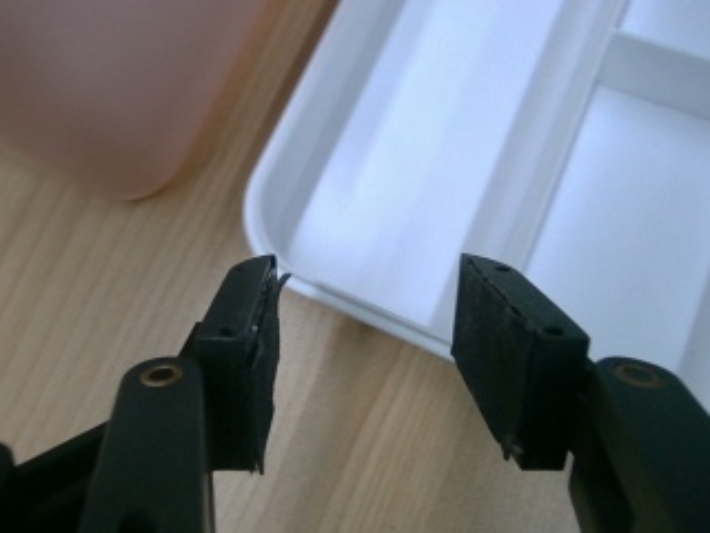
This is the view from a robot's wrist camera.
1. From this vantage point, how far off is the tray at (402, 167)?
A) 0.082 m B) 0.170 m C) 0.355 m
B)
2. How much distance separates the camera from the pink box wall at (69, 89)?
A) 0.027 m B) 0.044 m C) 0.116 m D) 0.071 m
C)
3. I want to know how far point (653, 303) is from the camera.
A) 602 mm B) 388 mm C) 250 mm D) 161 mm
D)
